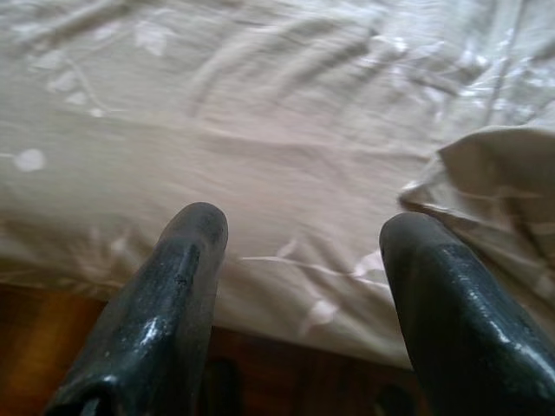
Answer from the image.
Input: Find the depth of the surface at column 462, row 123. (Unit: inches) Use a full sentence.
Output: Measured from the camera, the surface at column 462, row 123 is 13.2 inches away.
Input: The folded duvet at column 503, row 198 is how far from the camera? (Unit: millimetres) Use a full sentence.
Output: The folded duvet at column 503, row 198 sits 293 millimetres from the camera.
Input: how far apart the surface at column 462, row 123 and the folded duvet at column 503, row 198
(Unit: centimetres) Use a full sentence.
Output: The real-world distance between the surface at column 462, row 123 and the folded duvet at column 503, row 198 is approximately 8.7 centimetres.
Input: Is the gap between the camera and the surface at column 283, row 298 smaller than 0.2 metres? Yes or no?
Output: No.
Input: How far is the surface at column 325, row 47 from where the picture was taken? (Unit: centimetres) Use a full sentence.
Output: The surface at column 325, row 47 is at a depth of 33.8 centimetres.
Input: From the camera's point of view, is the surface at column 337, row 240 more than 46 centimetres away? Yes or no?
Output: No.
